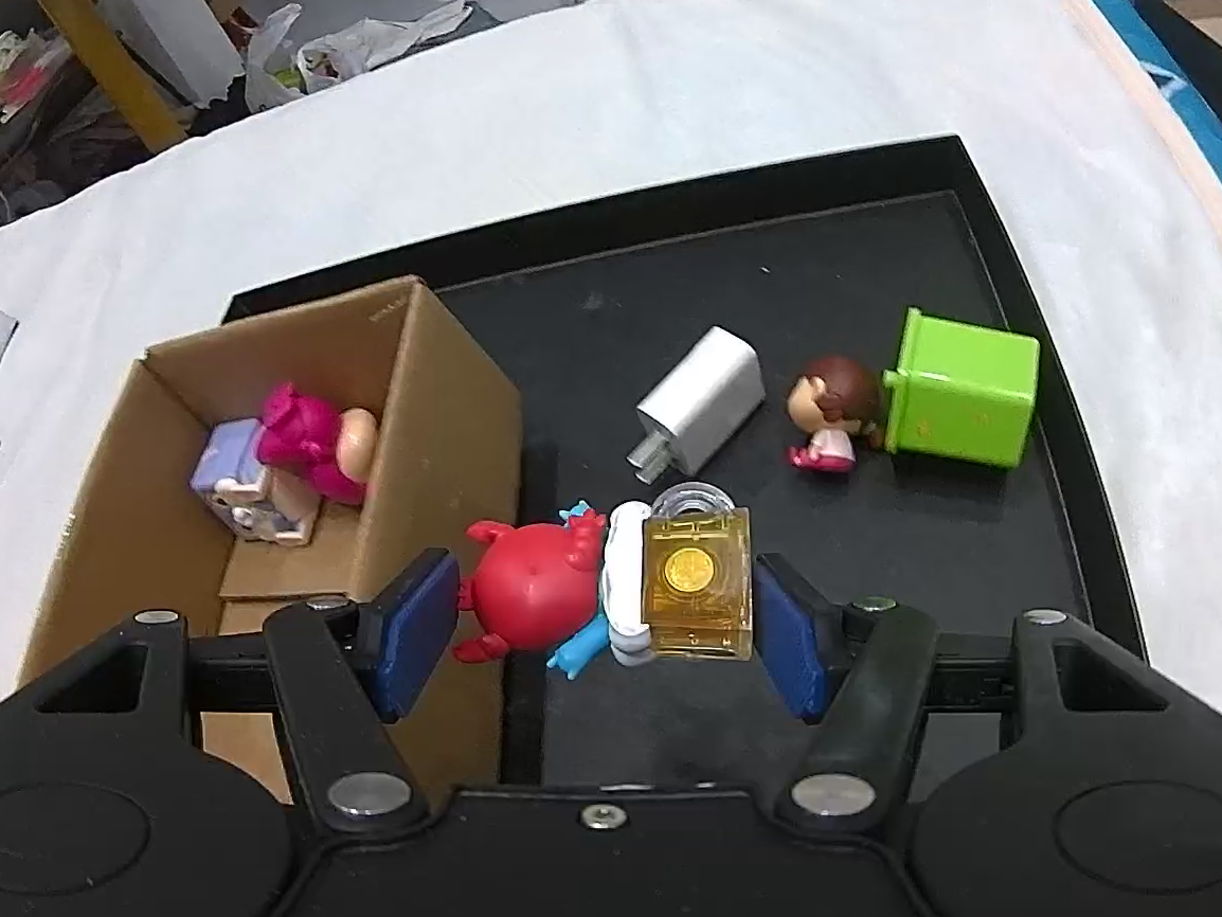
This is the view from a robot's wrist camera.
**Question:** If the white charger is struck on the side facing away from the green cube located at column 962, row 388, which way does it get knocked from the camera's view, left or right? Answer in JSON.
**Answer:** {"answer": "right"}

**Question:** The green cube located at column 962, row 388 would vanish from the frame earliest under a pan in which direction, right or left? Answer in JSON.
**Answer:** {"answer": "left"}

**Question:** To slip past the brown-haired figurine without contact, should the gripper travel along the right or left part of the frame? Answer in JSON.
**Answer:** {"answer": "left"}

